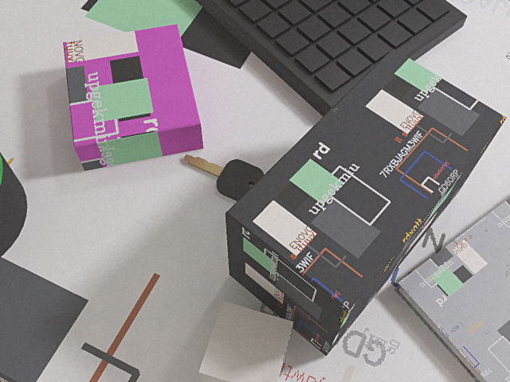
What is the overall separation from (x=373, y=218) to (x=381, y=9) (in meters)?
0.20

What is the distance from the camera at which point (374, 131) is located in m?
0.28

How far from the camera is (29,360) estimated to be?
0.30 meters

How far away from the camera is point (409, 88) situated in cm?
29.1

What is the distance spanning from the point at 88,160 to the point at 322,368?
0.578ft

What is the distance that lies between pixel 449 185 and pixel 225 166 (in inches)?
5.41

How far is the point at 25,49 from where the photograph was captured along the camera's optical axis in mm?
399

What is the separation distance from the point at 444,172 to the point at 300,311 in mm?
93

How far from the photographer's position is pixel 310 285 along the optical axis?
9.63 inches

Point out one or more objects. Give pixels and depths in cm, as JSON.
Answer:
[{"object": "box", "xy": [356, 196], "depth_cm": 26.0}]

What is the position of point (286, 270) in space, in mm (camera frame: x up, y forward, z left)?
(-34, 252, -14)

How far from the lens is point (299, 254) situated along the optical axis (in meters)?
0.25

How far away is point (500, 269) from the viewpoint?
0.31 metres

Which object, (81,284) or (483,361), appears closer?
(483,361)

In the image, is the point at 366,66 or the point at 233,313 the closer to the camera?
the point at 233,313

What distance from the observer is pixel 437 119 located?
282mm

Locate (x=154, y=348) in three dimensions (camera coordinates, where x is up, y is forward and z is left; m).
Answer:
(-0.081, 0.301, 0.052)

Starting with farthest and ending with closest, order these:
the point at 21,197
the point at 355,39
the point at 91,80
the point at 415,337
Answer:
the point at 355,39 → the point at 91,80 → the point at 21,197 → the point at 415,337
